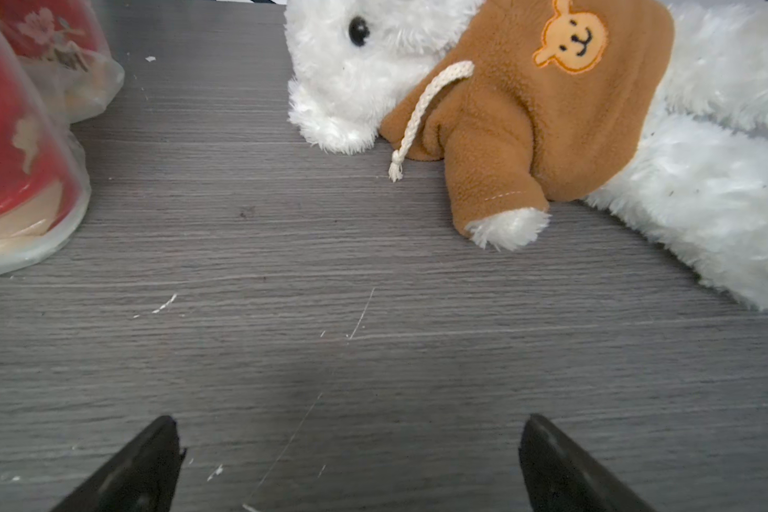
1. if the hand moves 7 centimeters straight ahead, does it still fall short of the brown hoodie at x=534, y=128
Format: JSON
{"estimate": true}
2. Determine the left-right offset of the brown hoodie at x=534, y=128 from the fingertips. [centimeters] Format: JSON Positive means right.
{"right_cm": 8.7}
